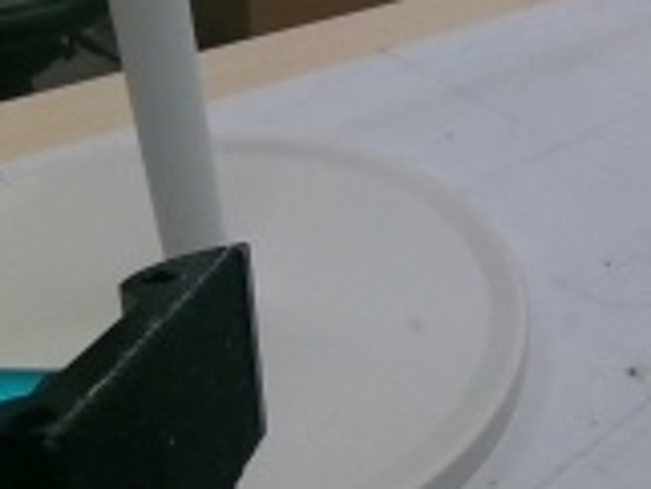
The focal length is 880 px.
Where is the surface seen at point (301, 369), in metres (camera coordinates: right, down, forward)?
(-0.006, 0.037, 0.268)

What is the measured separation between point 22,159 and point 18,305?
0.114m

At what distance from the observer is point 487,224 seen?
324mm

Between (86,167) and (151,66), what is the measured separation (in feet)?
0.444

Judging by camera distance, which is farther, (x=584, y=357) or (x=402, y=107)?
(x=402, y=107)

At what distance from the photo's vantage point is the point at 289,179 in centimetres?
35.5

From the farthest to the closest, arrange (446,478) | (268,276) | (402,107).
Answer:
(402,107)
(268,276)
(446,478)

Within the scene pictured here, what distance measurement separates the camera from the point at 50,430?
0.067 metres

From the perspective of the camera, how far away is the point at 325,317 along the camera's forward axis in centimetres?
28.8

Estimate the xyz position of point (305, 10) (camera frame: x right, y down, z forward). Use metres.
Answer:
(-0.034, -0.473, 1.813)

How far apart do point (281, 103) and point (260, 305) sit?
17.0cm

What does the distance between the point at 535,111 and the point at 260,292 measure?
0.669 feet

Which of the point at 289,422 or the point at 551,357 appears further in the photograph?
the point at 551,357

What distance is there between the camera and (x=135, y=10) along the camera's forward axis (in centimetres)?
23.5

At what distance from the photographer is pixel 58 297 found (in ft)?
0.994

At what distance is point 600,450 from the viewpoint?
250 millimetres

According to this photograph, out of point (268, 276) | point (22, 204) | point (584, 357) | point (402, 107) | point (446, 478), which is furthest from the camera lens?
point (402, 107)

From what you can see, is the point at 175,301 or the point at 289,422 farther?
the point at 289,422

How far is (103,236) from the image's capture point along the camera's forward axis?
1.081 ft

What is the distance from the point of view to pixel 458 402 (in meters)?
0.253

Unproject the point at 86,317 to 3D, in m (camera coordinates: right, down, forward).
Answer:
(-0.072, 0.023, 0.293)

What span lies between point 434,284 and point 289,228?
0.061 metres
